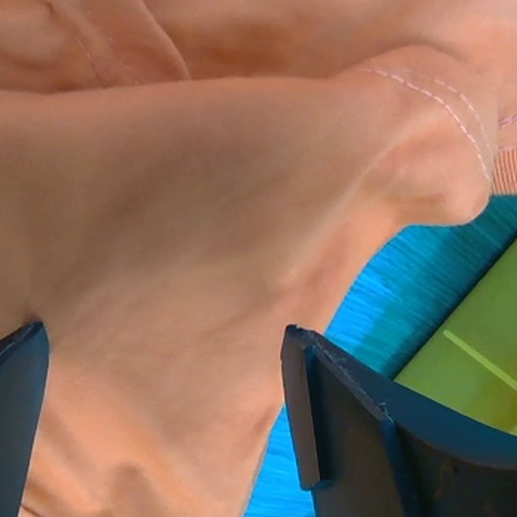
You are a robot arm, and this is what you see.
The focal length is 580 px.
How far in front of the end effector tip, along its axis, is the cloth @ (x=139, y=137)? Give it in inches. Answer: 0.8 in
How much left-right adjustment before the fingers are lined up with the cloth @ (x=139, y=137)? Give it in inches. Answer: Left by 0.2 in
